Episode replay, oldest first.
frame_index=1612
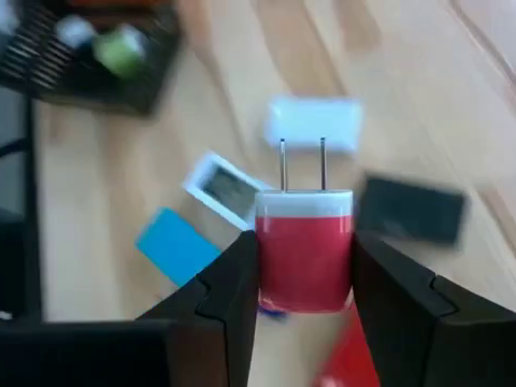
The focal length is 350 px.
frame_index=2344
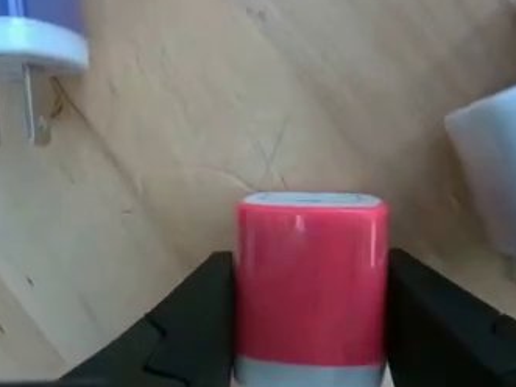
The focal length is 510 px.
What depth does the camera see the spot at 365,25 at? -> I'd say 0.109 m.
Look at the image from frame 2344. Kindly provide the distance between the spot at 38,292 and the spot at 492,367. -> My estimate is 0.110 m.
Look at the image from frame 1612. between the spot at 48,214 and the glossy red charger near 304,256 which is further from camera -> The spot at 48,214, it's more distant.
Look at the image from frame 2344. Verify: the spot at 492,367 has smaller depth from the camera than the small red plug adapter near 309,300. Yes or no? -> yes
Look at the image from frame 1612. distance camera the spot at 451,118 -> It's about 0.227 m away.
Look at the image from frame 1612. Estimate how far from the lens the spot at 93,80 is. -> Roughly 0.341 m.
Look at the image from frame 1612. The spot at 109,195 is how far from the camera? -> Roughly 0.294 m.
